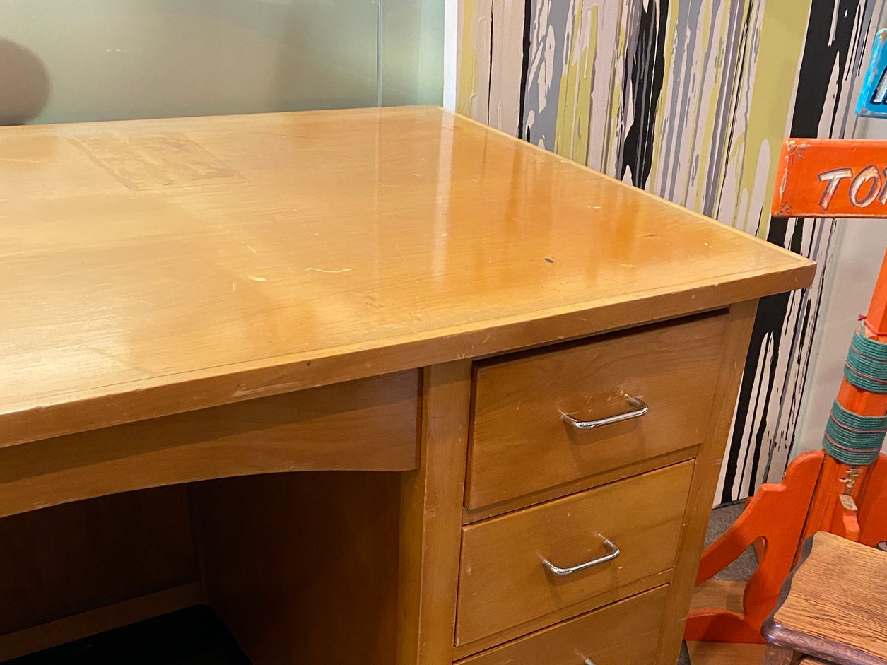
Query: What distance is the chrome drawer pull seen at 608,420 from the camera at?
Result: 170.0cm or so.
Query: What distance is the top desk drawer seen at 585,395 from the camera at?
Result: 168.7cm or so.
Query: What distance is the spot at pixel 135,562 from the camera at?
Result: 232.7cm or so.
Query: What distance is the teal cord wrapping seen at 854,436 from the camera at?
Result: 219.4cm or so.
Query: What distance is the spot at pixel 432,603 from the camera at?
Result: 170.8cm or so.
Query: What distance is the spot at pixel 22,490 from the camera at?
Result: 142.2cm or so.
